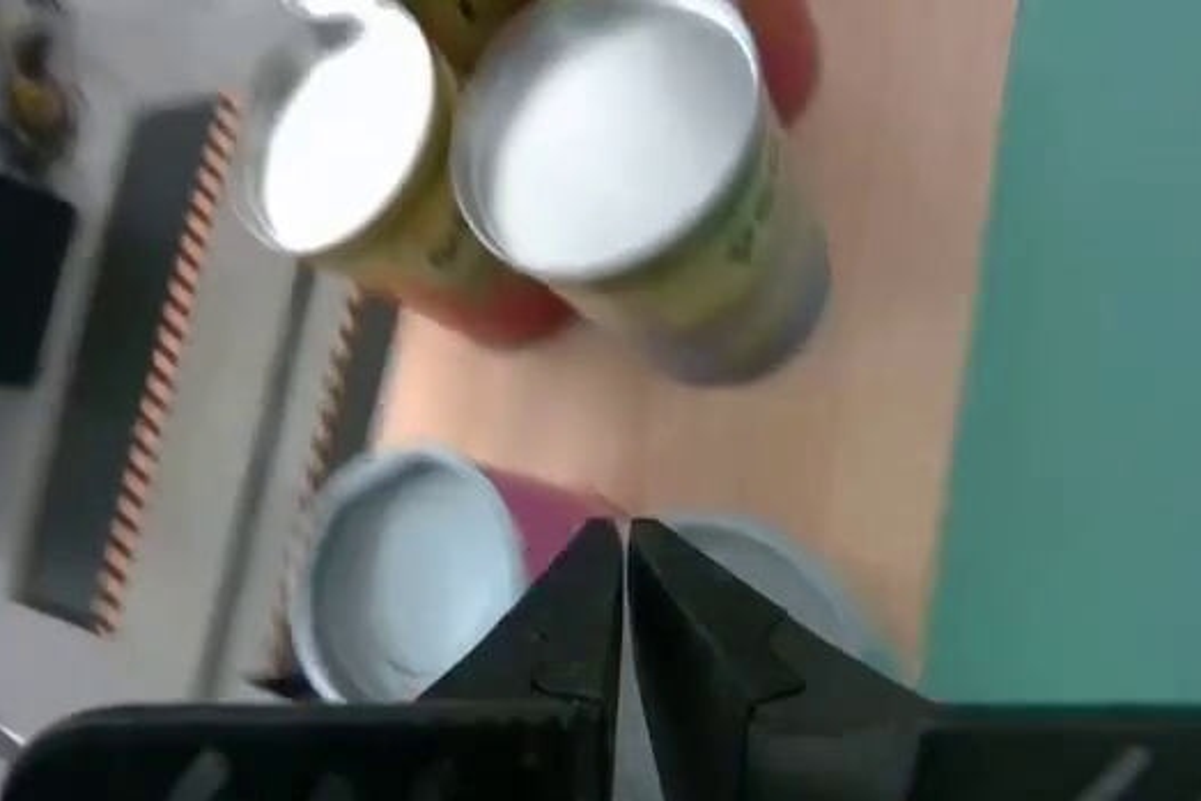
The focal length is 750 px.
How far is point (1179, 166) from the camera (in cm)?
19.9
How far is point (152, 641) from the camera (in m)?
1.750
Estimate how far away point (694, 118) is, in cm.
14.5
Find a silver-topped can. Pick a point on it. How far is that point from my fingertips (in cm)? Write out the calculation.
Where the fingertips would meet: pixel (624, 550), depth: about 11.0 cm
Silver-topped can: pixel (623, 182), depth: about 14.9 cm
Forward = object depth - fingertip depth = 14.9 - 11.0 = 3.9 cm
Right of the fingertips: about 0.3 cm
Down from the fingertips: about -6.7 cm
Distance = sqrt(forward^2 + right^2 + down^2) = sqrt(3.9^2 + 0.3^2 + (-6.7)^2) = 7.8 cm
